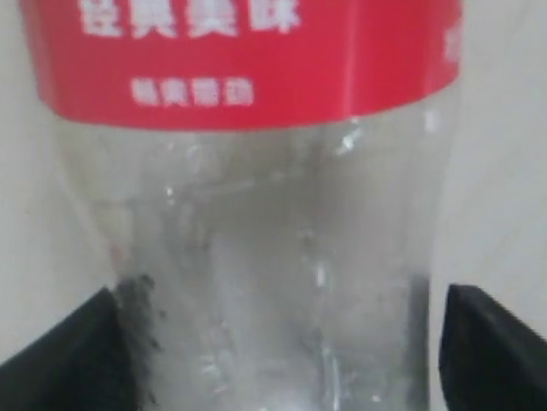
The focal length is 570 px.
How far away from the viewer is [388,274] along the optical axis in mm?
147

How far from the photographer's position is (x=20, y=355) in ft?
0.291

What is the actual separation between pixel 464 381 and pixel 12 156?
0.105 meters

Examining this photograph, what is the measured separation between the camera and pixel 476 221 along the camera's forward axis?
0.137m

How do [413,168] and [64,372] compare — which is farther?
[413,168]

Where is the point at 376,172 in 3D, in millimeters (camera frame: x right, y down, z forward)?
(25, -8, 137)

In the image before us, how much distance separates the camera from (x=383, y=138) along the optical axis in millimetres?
133

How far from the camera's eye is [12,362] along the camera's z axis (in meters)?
0.087

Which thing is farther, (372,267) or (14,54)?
(372,267)

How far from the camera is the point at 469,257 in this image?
5.57 inches

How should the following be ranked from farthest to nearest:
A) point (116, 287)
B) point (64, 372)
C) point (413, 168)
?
1. point (413, 168)
2. point (116, 287)
3. point (64, 372)

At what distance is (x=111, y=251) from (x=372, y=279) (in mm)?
65

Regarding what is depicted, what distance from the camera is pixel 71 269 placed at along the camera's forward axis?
0.144 m

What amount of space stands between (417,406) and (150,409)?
73mm

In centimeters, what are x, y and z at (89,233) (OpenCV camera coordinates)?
(-4.4, 0.7, 14.0)

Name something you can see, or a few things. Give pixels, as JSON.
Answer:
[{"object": "red label", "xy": [237, 22]}]

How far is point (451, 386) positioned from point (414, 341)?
0.142ft

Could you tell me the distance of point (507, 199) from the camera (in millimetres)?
135
